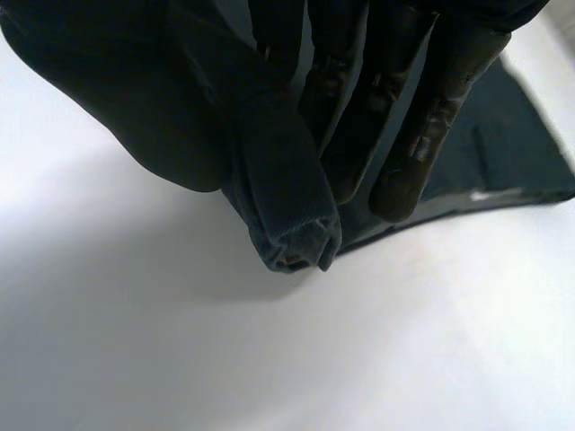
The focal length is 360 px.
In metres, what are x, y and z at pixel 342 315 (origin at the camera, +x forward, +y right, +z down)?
(0.181, 0.030, 0.053)

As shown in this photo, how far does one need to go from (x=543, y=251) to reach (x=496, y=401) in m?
0.145

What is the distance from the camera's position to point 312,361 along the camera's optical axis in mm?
164

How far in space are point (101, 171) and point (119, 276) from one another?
0.158ft

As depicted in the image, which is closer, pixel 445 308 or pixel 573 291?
pixel 445 308

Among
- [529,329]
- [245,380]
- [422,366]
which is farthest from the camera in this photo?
[529,329]

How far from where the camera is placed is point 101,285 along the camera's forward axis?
13.8 cm

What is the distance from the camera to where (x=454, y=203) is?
24.8cm

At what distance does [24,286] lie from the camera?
127mm

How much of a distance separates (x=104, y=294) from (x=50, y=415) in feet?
0.137

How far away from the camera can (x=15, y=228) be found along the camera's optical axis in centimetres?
13.3

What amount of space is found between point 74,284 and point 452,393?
0.197 m

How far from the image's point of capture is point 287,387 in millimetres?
155

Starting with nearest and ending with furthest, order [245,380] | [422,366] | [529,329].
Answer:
[245,380] < [422,366] < [529,329]

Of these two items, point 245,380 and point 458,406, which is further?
point 458,406

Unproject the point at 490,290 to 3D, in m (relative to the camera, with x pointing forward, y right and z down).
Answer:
(0.240, 0.140, 0.053)

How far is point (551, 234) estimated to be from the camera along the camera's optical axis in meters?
0.306

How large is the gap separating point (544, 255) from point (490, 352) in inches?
4.82

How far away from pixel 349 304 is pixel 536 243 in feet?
0.673

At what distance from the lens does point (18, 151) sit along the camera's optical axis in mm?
145

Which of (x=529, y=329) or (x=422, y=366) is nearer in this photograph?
(x=422, y=366)

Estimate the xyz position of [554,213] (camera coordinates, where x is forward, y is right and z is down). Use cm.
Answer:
(32.5, 25.1, 0.1)

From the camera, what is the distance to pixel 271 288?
169 mm
